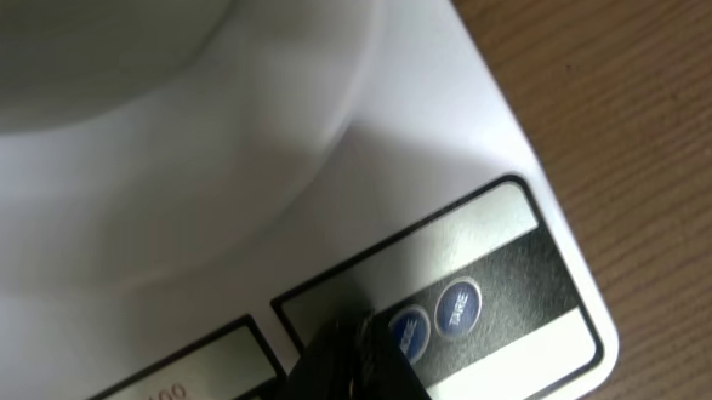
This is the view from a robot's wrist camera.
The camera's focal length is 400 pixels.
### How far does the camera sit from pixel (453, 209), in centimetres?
That's 9.3 cm.

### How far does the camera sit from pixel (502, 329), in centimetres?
Around 9.7 cm.

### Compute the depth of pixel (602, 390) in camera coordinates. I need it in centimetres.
Roughly 11.3 cm from the viewpoint.

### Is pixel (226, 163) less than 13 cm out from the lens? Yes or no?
Yes.

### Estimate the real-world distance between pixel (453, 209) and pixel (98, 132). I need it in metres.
About 0.081 m apart.

